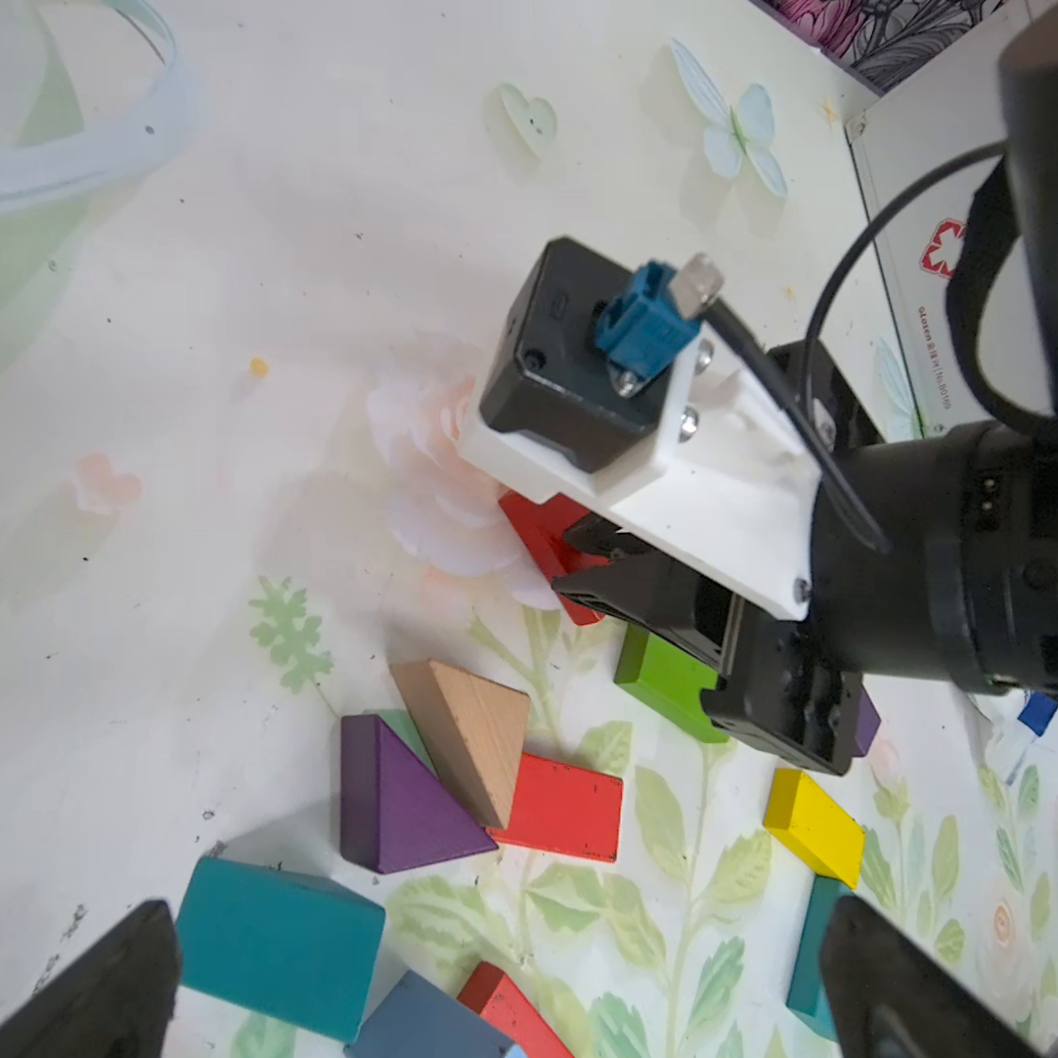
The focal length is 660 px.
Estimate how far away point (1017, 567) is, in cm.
13.9
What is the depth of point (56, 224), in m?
0.194
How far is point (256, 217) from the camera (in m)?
0.231
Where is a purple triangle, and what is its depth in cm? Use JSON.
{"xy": [408, 824], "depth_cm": 19.2}
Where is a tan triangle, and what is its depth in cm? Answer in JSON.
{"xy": [466, 711], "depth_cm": 21.0}
